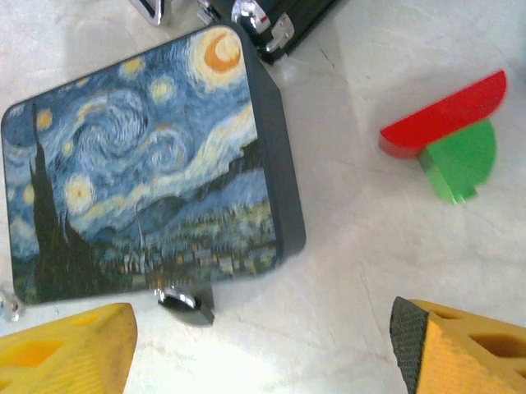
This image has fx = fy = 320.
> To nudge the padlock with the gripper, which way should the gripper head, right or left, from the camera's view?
left
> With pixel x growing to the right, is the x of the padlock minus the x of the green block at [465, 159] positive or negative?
negative
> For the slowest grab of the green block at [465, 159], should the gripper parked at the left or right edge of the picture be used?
left
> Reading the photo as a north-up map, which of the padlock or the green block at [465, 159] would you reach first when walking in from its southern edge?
the padlock
